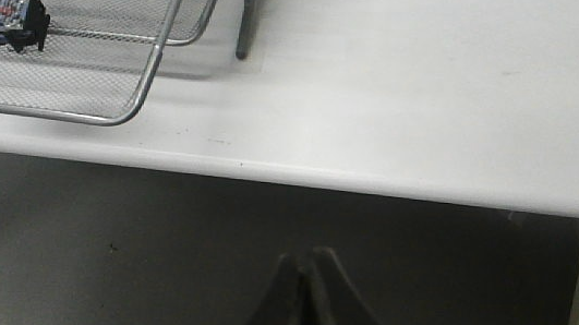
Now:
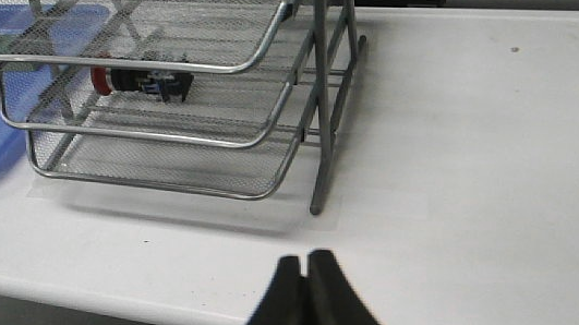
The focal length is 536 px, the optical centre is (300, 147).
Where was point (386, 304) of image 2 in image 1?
[306, 135]
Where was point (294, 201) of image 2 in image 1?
[220, 46]
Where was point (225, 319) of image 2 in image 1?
[164, 155]
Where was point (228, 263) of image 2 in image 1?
[160, 106]
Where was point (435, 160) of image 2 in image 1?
[354, 3]
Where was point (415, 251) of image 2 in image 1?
[333, 88]
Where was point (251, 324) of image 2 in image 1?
on the gripper
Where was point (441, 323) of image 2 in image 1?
[352, 148]
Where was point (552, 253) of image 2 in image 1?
[450, 85]
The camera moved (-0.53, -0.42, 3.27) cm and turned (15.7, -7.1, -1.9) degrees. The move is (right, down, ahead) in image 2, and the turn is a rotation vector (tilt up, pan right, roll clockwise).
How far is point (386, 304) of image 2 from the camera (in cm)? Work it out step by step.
Match in image 1: (306, 135)
Lens distortion: small
With the camera's turn undone = (306, 135) rotated by (-15.7, 7.1, 1.9) degrees = (372, 287)
Parallax in y = 287 - 304 = -17 px
Pixels from centre = 287 - 147 = 140 px
Depth = (focal length · move down - pixels from centre · move ahead) / parallax = (536 · (-0.42) - 140 · 3.27) / (-17) = (-225.12 - 457.8) / (-17) = -682.92 / (-17) = 40.2 cm
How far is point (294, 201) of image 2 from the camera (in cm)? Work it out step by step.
Match in image 1: (220, 46)
Lens distortion: small
With the camera's turn undone = (220, 46) rotated by (-15.7, 7.1, 1.9) degrees = (289, 193)
Parallax in y = 193 - 201 = -8 px, too small to triangulate
Depth by eye ≈ 49.1 cm
